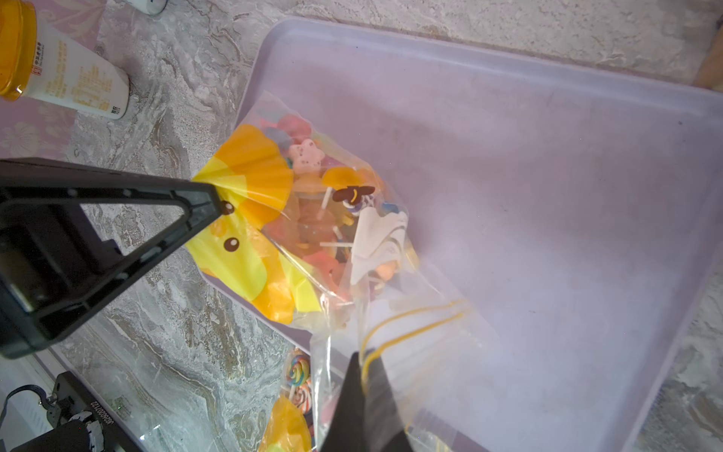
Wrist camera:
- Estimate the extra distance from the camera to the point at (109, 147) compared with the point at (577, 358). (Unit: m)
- It's 0.190 m farther away.
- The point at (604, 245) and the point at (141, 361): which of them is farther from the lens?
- The point at (141, 361) is farther.
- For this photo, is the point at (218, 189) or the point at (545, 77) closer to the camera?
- The point at (218, 189), it seems.
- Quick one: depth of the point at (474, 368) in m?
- Close to 0.191 m.
